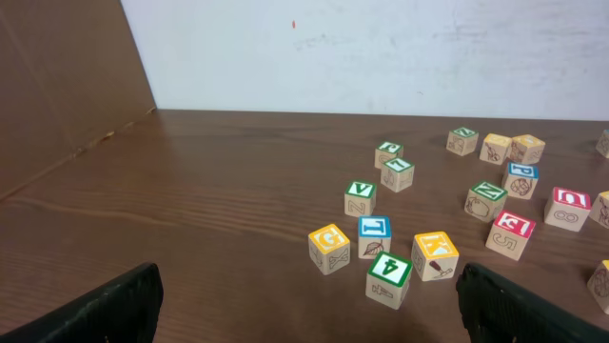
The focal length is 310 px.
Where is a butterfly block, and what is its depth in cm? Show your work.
Location: (328, 241)
Edges: (319, 228), (339, 268)
Size in the image = sqrt((339 - 319)**2 + (268 - 228)**2) = 45 px
True size ~ 4.1 cm
Depth = focal length * true size / size in the image = 310 * 4.1 / 45 = 28.2 cm
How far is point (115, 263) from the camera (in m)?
0.324
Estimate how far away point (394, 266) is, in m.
0.261
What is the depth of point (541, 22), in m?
0.468
